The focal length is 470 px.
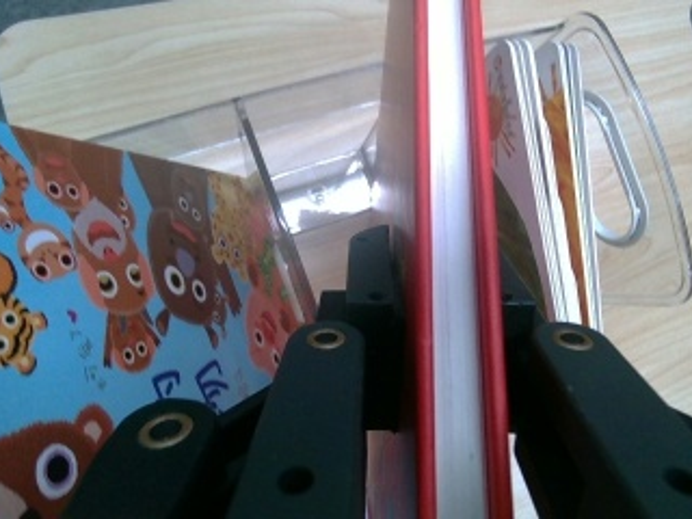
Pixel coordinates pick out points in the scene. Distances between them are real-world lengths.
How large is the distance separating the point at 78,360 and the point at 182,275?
0.214 feet

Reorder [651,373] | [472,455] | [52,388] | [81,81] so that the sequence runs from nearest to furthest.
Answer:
1. [472,455]
2. [52,388]
3. [81,81]
4. [651,373]

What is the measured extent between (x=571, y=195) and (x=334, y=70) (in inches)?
7.82

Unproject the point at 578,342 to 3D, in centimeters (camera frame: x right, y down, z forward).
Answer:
(3.9, 1.4, 7.6)

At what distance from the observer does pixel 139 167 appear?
187mm

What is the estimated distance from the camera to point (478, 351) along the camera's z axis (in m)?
0.069

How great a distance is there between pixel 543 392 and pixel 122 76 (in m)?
0.327

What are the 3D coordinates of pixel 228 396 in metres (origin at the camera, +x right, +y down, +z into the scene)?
(-0.047, 0.056, 0.193)

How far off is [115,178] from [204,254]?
0.055 metres

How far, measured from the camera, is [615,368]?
2.61 inches

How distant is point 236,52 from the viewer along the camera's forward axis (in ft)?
1.061

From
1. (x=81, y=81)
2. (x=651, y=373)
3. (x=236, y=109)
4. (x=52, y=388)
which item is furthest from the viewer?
(x=651, y=373)

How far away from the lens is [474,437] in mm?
65

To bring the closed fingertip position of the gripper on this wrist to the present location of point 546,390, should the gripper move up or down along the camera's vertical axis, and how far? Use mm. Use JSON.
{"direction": "down", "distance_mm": 18}

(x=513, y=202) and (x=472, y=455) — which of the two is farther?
(x=513, y=202)

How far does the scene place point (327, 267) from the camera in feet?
1.040

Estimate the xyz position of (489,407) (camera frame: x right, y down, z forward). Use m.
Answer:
(0.021, 0.021, 0.066)

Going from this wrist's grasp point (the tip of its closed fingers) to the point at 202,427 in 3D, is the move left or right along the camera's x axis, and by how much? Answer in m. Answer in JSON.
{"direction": "left", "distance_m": 0.034}

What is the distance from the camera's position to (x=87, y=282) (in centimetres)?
14.1

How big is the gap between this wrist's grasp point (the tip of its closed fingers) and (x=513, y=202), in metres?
0.121

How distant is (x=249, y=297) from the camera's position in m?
0.243

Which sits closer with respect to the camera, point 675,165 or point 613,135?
point 613,135

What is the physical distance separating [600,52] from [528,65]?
37mm

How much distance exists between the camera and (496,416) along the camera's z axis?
6.5 cm

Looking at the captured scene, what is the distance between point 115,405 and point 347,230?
206mm

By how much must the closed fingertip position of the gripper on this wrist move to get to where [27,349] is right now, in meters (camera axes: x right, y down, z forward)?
(-0.092, 0.020, 0.005)
